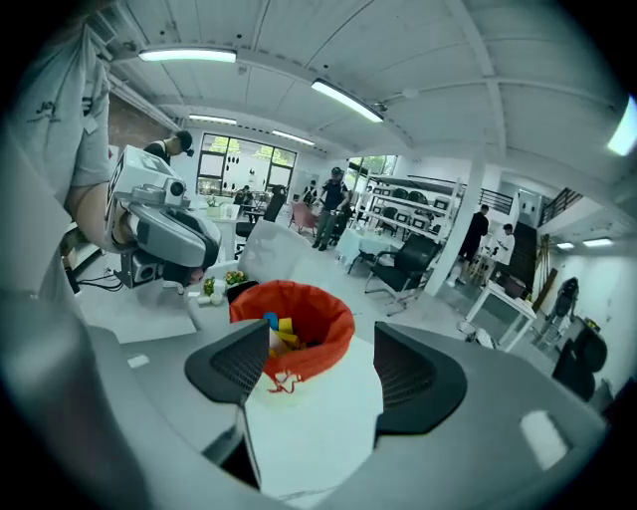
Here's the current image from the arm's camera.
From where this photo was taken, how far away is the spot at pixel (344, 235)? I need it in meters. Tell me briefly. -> 2.74 metres or so.
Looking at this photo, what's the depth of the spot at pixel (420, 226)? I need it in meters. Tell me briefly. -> Looks like 2.38 metres.
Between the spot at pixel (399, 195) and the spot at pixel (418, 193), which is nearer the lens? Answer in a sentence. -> I'd say the spot at pixel (418, 193).
